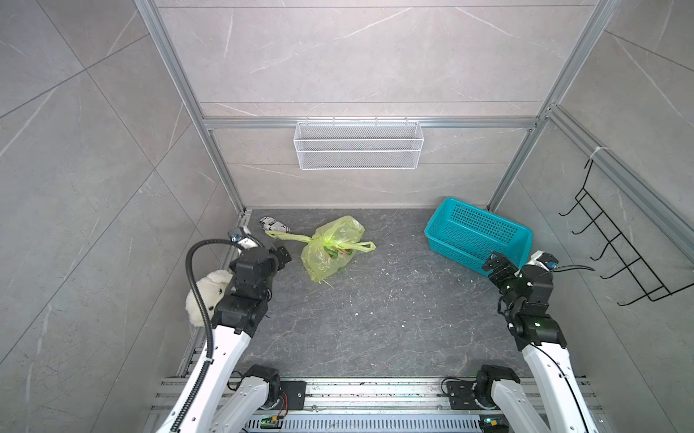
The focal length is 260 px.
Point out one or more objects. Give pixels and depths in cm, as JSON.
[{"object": "white wire mesh basket", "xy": [389, 148], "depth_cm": 90.1}, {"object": "black wire hook rack", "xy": [654, 289], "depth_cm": 58.7}]
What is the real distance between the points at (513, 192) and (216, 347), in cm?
122.9
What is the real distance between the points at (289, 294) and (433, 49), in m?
0.915
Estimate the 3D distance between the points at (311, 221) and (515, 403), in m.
0.922
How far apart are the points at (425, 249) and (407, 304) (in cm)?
25.7
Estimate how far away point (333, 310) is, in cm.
92.0
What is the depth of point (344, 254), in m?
0.976
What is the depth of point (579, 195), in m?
0.792
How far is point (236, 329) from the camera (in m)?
0.475
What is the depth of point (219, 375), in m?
0.435
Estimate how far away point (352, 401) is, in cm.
74.5
